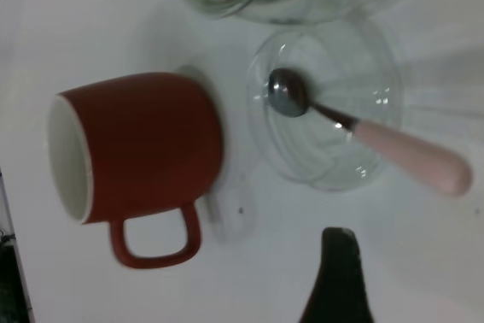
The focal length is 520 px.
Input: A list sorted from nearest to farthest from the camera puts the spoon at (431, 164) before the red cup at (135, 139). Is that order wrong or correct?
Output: correct
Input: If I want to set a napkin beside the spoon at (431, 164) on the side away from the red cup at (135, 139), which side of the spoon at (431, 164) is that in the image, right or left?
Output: right
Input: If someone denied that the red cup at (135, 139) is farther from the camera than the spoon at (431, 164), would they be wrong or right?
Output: wrong
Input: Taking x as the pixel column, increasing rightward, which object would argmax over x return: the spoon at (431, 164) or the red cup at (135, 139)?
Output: the spoon
